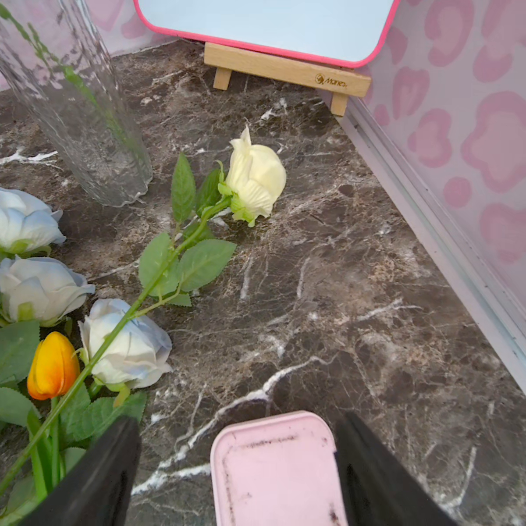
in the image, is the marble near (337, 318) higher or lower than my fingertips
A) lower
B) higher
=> B) higher
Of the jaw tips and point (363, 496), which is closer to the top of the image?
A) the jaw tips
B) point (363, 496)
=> A) the jaw tips
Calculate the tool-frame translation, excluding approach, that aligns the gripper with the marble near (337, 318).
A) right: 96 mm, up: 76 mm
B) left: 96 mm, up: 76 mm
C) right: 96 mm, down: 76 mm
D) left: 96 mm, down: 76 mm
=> C) right: 96 mm, down: 76 mm
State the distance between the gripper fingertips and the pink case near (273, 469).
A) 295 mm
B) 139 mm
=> B) 139 mm
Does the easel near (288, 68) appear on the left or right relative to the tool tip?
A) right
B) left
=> A) right
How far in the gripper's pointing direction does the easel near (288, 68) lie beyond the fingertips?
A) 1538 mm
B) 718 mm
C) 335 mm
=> C) 335 mm
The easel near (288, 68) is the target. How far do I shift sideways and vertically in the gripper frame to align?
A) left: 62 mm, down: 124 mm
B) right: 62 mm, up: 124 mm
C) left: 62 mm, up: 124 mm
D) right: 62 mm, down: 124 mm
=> B) right: 62 mm, up: 124 mm
